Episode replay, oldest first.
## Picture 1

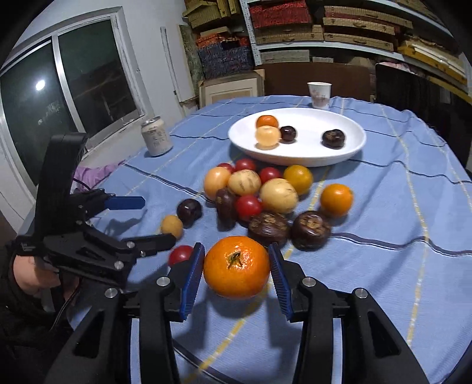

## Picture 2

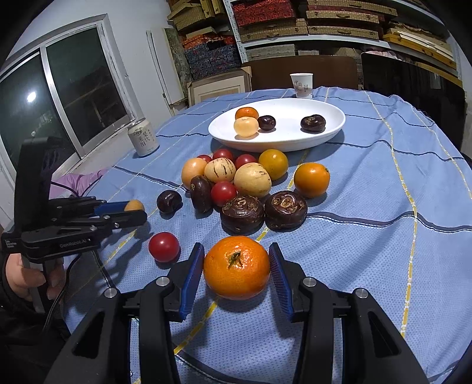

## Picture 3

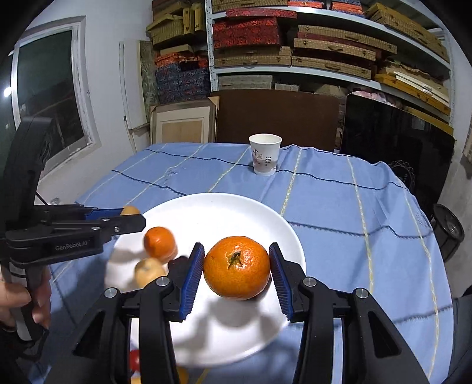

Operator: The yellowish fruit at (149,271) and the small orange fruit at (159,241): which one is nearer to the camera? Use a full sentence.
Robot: Measured from the camera, the closer of the yellowish fruit at (149,271) and the small orange fruit at (159,241) is the yellowish fruit.
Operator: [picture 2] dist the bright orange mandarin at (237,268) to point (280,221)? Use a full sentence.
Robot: A string stretched from the bright orange mandarin at (237,268) to point (280,221) would measure 7.1cm.
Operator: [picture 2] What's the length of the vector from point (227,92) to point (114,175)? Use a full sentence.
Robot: The distance separating point (227,92) and point (114,175) is roughly 128.5cm.
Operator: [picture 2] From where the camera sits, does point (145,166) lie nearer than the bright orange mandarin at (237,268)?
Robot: no
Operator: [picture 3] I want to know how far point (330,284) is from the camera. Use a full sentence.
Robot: The camera sees point (330,284) at a depth of 19.7cm.
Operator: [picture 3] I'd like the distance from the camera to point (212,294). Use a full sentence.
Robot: Seen from the camera, point (212,294) lies at a depth of 19.4cm.
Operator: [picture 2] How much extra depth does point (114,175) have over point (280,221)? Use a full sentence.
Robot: The extra depth of point (114,175) over point (280,221) is 22.7cm.
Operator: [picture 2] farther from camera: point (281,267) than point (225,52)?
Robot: no
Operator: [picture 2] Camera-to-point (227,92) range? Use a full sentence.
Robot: The distance between the lens and point (227,92) is 132.6cm.
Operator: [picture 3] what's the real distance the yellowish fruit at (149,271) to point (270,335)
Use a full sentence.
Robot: The vector from the yellowish fruit at (149,271) to point (270,335) has a length of 14.6cm.
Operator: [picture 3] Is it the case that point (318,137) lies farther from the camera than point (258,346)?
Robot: yes
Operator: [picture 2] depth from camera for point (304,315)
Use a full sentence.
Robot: The camera is separated from point (304,315) by 6.3cm.
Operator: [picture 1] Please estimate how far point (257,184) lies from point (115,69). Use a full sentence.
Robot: The vector from point (257,184) to point (115,69) has a length of 159.6cm.
